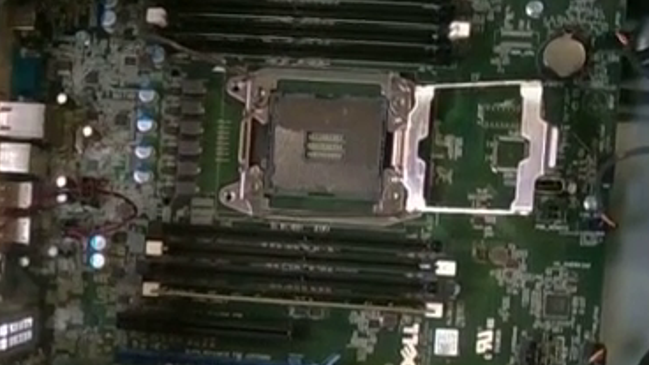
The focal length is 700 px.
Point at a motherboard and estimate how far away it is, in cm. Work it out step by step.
Location: (288, 171)
Edges: (3, 241), (602, 267)
Apparent size = sqrt((602 - 3)^2 + (267 - 241)^2) = 600 px
Physical size: about 30.3 cm
Distance = focal length * physical size / apparent size = 700 * 30.3 / 600 = 35.4 cm
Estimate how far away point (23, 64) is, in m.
0.357
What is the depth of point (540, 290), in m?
0.352
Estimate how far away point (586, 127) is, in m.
0.346
